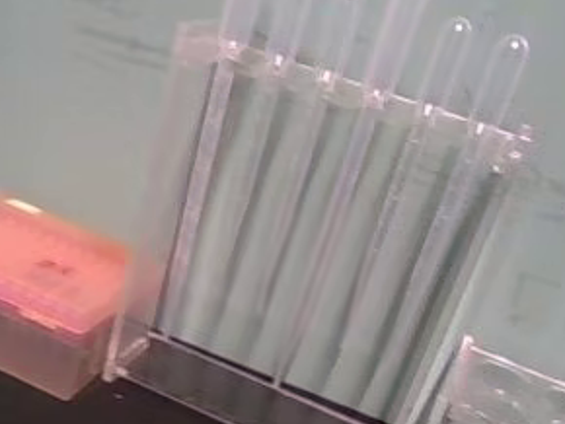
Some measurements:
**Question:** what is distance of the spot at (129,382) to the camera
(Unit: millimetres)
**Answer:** Its depth is about 403 mm.

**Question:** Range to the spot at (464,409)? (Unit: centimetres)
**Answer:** It's roughly 35.2 cm from the lens.

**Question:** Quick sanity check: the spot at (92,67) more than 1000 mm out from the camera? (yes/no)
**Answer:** No

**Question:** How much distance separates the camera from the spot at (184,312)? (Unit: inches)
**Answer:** Around 17.6 in.

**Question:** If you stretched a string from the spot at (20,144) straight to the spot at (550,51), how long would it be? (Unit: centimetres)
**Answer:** roughly 29.5 cm

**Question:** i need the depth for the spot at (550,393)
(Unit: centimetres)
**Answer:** It's roughly 39.0 cm from the lens.

